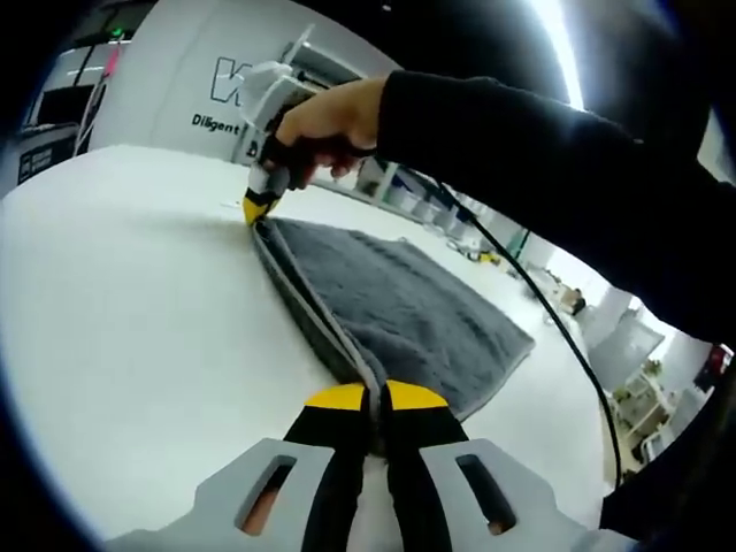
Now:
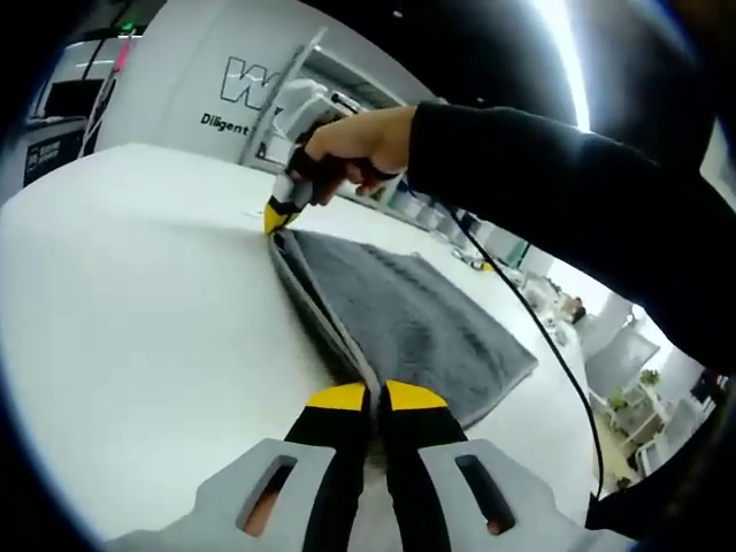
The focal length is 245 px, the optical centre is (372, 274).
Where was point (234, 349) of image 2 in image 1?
[178, 337]
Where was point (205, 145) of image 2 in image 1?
[196, 145]
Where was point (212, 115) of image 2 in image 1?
[203, 116]
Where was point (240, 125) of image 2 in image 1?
[231, 125]
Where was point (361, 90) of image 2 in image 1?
hidden
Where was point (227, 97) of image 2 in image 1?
[217, 97]
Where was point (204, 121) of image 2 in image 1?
[195, 122]
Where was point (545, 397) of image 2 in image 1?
[551, 392]
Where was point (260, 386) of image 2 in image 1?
[199, 381]
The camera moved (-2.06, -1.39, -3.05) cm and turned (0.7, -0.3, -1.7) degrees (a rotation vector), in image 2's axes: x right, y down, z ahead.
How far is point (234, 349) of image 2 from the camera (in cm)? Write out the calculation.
Match in image 1: (178, 337)
Lens distortion: too large to triangulate
Depth by eye ≈ 13.1 cm
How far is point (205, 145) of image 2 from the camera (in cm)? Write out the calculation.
Match in image 1: (196, 145)
Lens distortion: too large to triangulate
Depth by eye ≈ 174.7 cm
